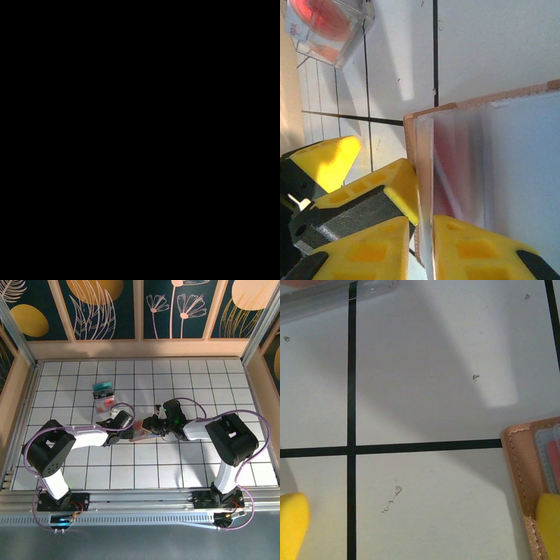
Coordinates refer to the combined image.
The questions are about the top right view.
Query: Length of the straight line joining the reddish card at 453,169 and the point at 377,48 (meters)? Return JSON.
Result: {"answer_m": 0.128}
Query: The point at 399,26 or the point at 377,48: which one is farther away from the camera? Return JSON.
Result: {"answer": "point at 377,48"}
Query: What is the range offset of the reddish card at 453,169 behind the point at 523,205 (meters)? Return JSON.
Result: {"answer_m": 0.028}
Query: Please compute the straight-line distance between the point at 476,120 and the card holder at 543,152. Give it in meters. Return JSON.
Result: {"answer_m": 0.030}
Query: How far does the card holder at 543,152 lie from the point of view of this shot (meters)? Return JSON.
Result: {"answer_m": 0.078}
